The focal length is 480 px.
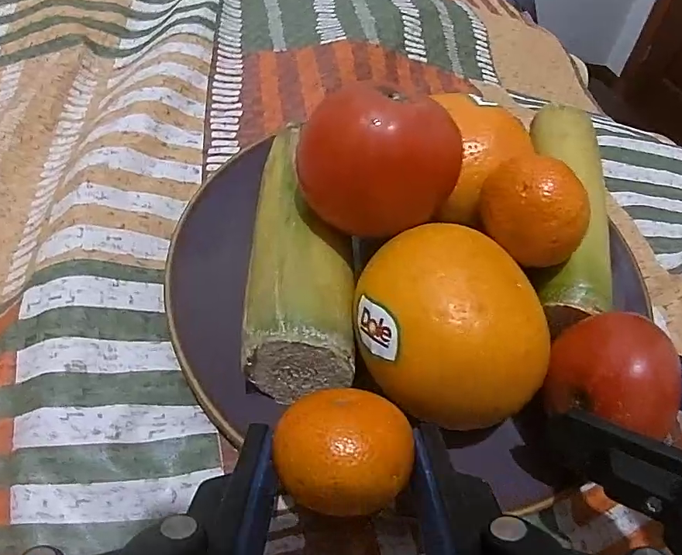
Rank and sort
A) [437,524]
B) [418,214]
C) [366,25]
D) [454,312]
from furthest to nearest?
[366,25] > [418,214] > [454,312] > [437,524]

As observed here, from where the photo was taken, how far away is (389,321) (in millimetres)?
119

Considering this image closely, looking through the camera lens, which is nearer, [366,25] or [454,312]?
[454,312]

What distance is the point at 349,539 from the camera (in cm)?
12.3

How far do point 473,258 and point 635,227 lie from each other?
164 millimetres

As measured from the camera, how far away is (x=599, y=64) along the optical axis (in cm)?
181.2

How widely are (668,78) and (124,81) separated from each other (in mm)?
2107

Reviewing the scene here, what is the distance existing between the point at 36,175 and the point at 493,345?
0.748 ft

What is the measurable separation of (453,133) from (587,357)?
0.249ft

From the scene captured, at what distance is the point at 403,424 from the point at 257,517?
1.69 inches

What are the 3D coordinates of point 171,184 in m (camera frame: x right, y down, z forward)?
(-0.076, -0.043, 0.202)

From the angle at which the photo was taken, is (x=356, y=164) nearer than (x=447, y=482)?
No

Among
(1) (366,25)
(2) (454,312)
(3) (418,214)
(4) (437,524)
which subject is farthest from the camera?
(1) (366,25)

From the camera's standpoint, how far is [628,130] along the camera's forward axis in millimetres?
311

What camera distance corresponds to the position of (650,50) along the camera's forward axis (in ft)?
5.12

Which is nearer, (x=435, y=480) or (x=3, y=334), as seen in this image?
(x=435, y=480)

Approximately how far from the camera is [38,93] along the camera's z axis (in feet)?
0.74

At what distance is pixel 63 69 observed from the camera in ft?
0.79

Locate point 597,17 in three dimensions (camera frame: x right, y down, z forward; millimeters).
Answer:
(1054, -1109, 1565)

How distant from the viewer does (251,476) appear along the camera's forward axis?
91 millimetres

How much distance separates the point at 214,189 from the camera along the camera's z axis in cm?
19.2

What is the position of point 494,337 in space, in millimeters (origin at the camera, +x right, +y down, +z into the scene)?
(39, 15, 117)

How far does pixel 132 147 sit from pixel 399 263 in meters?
0.14
